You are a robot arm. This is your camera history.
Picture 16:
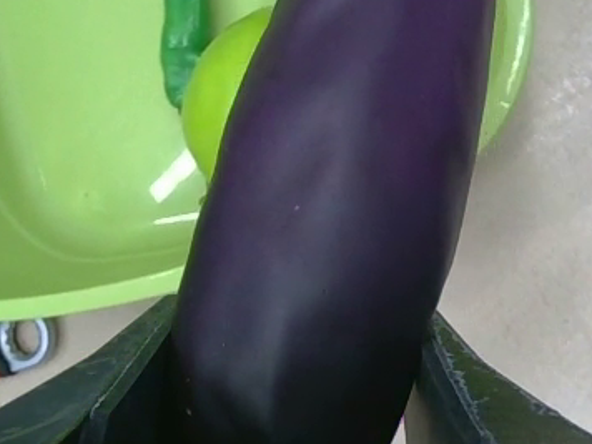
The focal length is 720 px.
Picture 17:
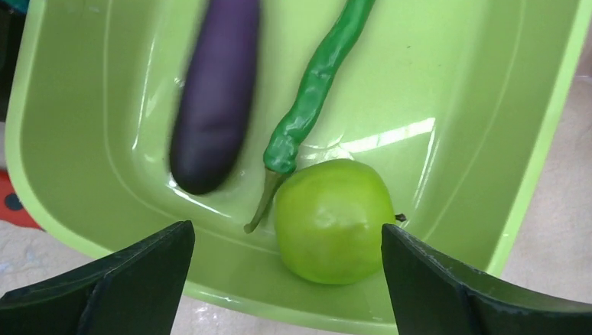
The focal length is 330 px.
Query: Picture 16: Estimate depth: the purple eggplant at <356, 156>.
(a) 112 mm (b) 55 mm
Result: (a)
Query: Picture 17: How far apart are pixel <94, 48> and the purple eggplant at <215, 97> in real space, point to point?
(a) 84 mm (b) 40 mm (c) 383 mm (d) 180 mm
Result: (a)
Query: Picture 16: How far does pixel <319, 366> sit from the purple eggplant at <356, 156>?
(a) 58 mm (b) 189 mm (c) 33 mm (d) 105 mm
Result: (c)
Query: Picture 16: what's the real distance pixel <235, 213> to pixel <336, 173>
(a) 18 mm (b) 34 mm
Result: (a)
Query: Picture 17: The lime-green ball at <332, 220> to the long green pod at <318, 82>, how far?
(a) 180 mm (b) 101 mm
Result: (b)
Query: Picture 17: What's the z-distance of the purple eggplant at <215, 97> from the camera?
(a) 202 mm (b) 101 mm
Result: (a)
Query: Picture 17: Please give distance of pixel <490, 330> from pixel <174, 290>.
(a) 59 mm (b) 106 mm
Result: (b)
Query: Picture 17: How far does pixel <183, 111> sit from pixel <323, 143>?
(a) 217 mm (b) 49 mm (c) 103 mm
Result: (c)
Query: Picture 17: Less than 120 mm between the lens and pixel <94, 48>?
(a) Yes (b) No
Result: (b)
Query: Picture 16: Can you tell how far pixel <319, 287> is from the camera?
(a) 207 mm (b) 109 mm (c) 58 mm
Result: (b)
